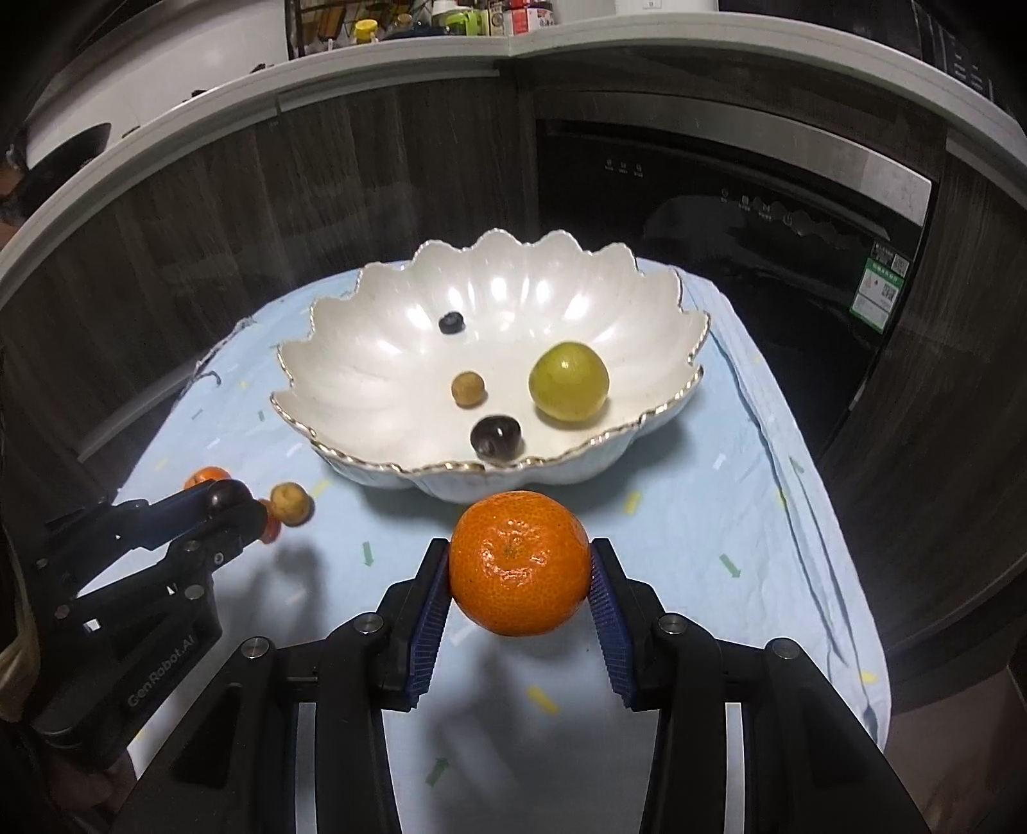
Two claims: the black dishwasher is to the left of the blueberry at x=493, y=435, or the black dishwasher is to the right of the blueberry, from the camera's view. Which direction appears in the true claim: right or left?
=> Right.
If a marble started at the black dishwasher and rolled straight toward the right edge of the photo, would it cross the photo's centre line?
=> No.
If a loop walks image rows from top to bottom, which of the mandarin at x=518, y=548 or the black dishwasher does it hit last?
=> The mandarin.
